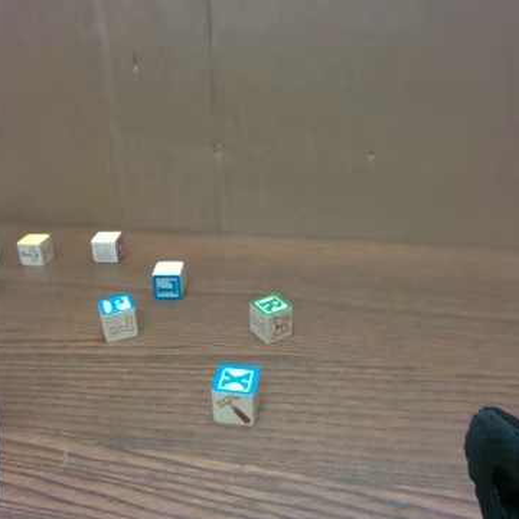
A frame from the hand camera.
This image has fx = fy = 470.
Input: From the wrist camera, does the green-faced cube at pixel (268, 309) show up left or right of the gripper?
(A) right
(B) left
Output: A
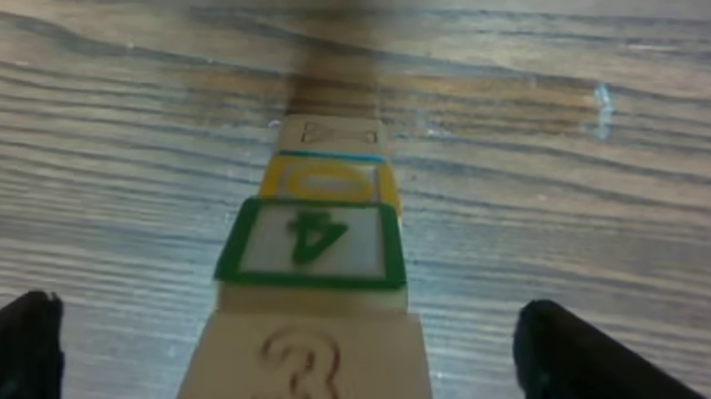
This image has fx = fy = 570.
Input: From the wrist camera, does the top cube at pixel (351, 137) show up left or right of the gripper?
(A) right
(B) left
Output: A
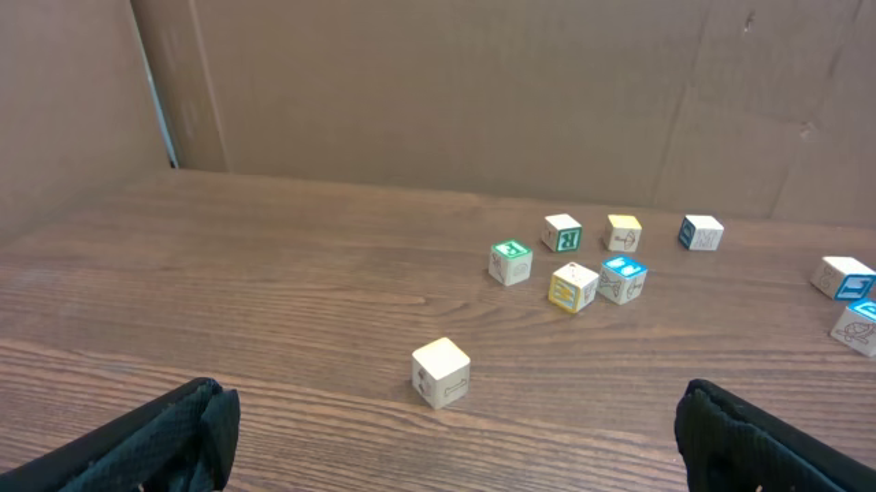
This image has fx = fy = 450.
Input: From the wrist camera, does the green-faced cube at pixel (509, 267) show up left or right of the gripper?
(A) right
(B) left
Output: A
